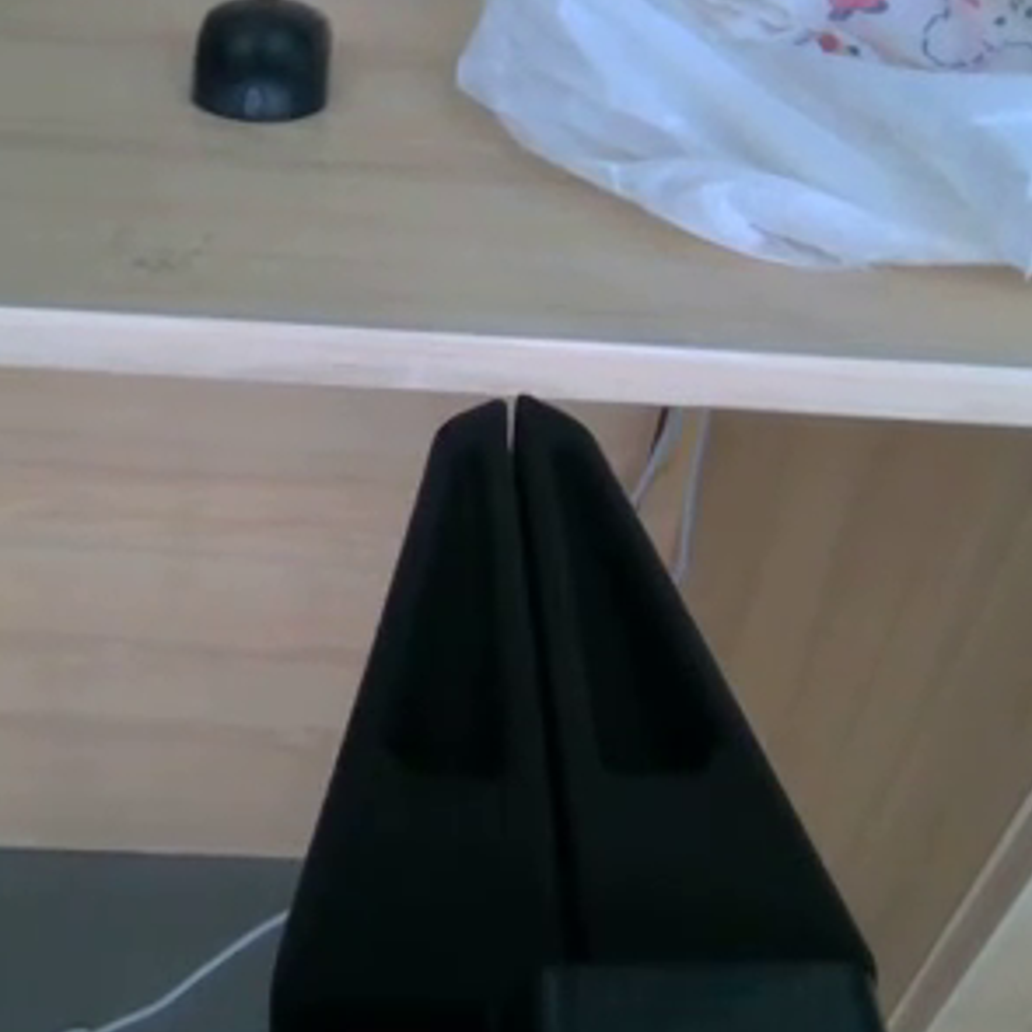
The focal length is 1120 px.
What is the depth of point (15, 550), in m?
0.97
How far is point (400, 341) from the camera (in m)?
0.28
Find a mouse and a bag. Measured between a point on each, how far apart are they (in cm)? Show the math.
Mouse: pixel (264, 40), depth: about 41.6 cm
Bag: pixel (907, 96), depth: about 28.2 cm
Gap in the image plane: about 19.4 cm
Depth gap = 41.6 - 28.2 = 13.4 cm
Straight-line distance = sqrt(gap in the image plane^2 + depth gap^2) = sqrt(19.4^2 + 13.4^2) = 23.6 cm
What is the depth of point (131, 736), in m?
1.12
